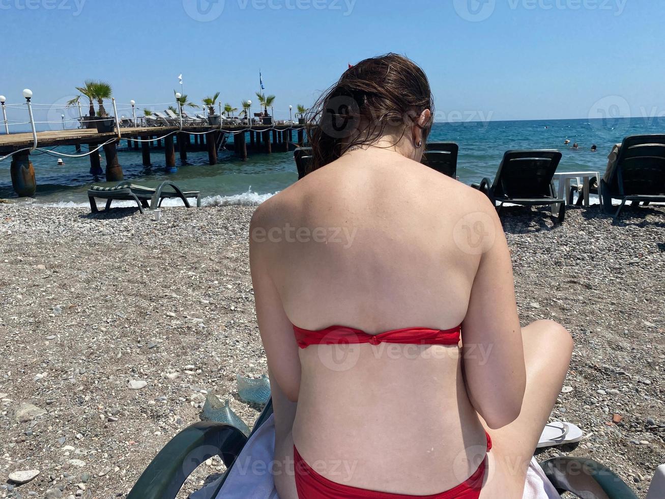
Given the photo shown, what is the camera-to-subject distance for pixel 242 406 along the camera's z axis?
8.91 feet

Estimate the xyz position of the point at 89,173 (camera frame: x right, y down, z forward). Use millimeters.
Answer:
(-12981, -4068, 24703)

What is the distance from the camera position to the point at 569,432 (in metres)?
2.32

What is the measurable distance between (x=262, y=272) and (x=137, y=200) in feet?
23.9

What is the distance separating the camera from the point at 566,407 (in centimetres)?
262

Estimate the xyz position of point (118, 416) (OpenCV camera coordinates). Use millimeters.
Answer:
(-1186, 928, 2564)

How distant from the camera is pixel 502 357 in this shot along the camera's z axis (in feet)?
3.42

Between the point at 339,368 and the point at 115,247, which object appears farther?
the point at 115,247

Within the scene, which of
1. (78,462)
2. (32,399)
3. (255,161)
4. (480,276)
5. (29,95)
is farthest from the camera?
(255,161)

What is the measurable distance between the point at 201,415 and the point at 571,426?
198cm

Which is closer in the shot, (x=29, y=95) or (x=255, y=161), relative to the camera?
(x=29, y=95)

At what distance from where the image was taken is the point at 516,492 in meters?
1.15

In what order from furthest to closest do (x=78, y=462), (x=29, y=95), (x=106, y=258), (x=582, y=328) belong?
(x=29, y=95)
(x=106, y=258)
(x=582, y=328)
(x=78, y=462)

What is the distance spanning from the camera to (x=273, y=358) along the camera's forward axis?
49.4 inches

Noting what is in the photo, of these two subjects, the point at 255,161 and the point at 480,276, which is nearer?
the point at 480,276

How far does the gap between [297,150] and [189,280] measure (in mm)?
3090

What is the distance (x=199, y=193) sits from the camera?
1002cm

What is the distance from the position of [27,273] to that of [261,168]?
2171cm

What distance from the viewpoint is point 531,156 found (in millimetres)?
6969

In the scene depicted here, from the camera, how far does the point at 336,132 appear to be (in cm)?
126

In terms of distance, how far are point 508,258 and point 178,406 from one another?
2.29 metres

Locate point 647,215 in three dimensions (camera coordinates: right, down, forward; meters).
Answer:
(4.58, -0.49, 6.70)

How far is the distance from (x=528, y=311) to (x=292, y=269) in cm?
340
